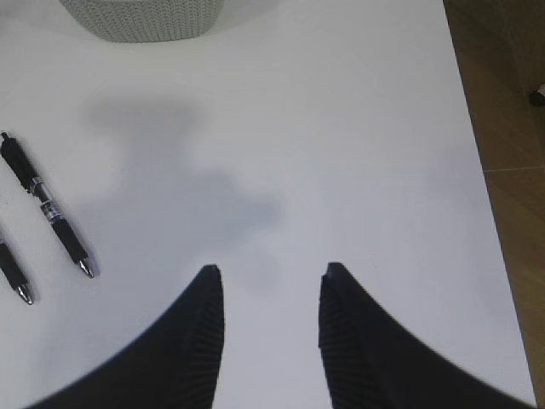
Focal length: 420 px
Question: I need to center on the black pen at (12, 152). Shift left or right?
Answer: Left.

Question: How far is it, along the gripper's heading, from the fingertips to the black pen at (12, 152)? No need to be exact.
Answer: Around 24 centimetres.

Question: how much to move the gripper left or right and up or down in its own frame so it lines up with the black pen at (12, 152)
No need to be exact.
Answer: Left: 21 centimetres, down: 5 centimetres.

